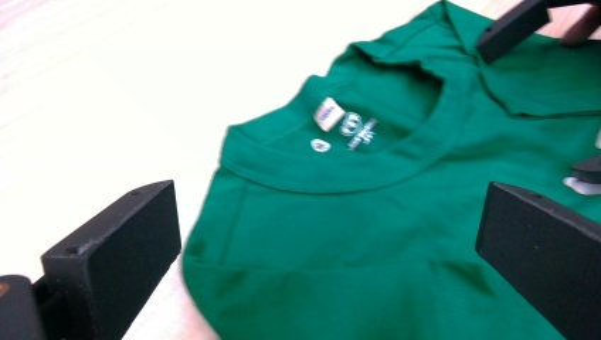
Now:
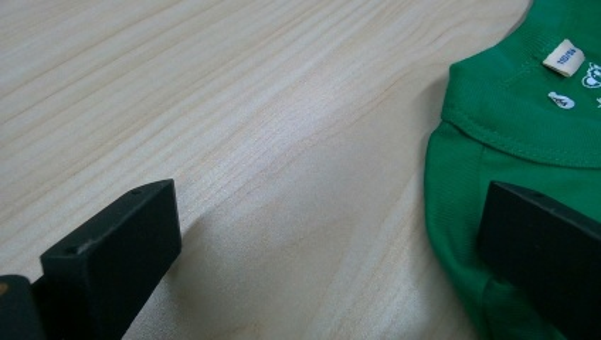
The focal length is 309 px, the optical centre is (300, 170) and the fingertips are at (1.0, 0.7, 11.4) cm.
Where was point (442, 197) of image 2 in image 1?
[211, 215]
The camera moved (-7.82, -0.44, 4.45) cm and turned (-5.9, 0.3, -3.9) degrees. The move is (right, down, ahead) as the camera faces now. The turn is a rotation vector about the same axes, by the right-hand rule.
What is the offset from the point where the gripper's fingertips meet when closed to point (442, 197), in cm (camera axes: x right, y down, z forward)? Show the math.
In image 1: (211, 215)
Lens distortion: small
Without the rotation = (211, 215) rotated by (5.9, -0.3, 3.9) degrees = (208, 177)
Shift in x = 208 - 442 = -234 px
Pixels from centre = 208 - 300 = -92 px
Depth = (focal length · move right - pixels from centre · move ahead) / shift = (309 · (-7.82) - (-92) · 4.45) / (-234) = (-2416.38 - (-409.4)) / (-234) = -2006.98 / (-234) = 8.6 cm
Right of the camera = (x - centre x) · depth / focal length = (442 - 300) · 8.6 / 309 = 4.0 cm
Down from the camera = (y - centre y) · depth / focal length = (197 - 170) · 8.6 / 309 = 0.8 cm
From the fingertips = (right, down, depth) - fingertips = (4.0, 0.8, 8.6) - (1.0, 0.7, 11.4) = (3.0, 0.1, -2.8) cm
Between the fingers? maybe
